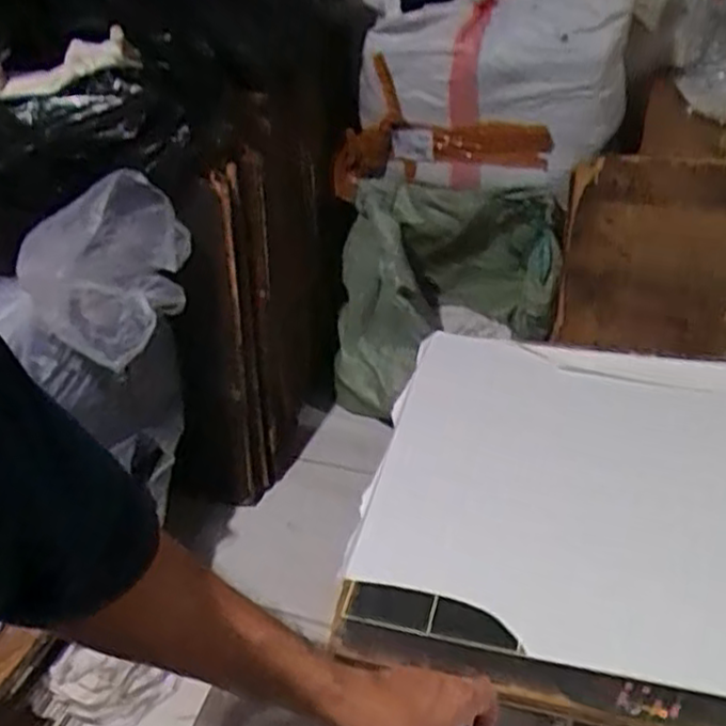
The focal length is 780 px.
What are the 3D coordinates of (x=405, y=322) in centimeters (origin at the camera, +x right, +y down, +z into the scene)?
(9.6, -9.1, 175.8)

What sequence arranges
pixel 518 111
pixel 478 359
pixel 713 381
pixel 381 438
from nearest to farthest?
pixel 713 381 < pixel 478 359 < pixel 518 111 < pixel 381 438

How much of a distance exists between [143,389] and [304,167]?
69.2 cm

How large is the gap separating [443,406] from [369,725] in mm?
840

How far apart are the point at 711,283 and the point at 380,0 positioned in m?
0.912

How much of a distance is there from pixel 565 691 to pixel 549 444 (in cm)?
48.6

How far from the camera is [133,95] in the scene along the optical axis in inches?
55.81

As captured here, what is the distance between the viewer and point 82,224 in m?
1.280

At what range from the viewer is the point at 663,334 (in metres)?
1.391

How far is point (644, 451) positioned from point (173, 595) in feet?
2.845

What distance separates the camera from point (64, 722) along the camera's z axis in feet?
4.549

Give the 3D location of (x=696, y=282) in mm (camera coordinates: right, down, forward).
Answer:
(566, -137, 1316)

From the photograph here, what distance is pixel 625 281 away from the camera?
137.8 centimetres

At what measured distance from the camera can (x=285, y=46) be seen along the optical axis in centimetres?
161.2

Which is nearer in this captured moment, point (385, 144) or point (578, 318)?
point (578, 318)

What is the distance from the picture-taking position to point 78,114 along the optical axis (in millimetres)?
1377

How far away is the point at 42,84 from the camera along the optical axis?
147.4 cm

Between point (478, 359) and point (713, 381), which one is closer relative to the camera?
point (713, 381)

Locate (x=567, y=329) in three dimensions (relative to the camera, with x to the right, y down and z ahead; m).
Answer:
(0.391, -0.064, 1.481)

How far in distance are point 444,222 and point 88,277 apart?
35.64 inches

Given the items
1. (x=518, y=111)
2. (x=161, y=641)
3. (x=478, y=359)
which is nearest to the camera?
(x=161, y=641)

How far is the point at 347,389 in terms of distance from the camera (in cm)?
194.0

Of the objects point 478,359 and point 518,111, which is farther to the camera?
point 518,111
